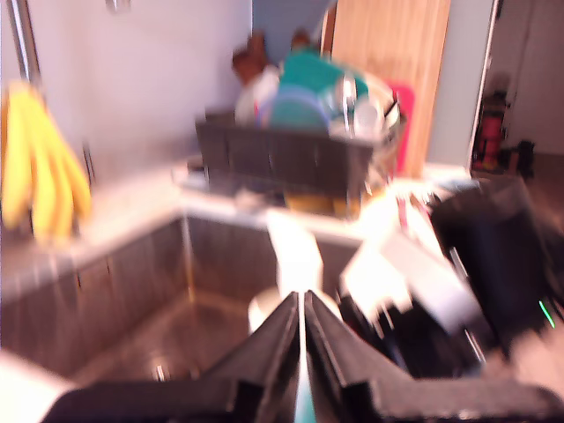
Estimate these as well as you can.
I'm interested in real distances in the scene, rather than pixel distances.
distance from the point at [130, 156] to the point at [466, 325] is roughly 0.707 m
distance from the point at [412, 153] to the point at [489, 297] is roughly 0.929 m
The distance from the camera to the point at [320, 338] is 0.097 m.
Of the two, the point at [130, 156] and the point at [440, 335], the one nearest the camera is the point at [440, 335].
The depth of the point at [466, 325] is 0.224 m.
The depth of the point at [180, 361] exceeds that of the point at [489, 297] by 0.489 m.
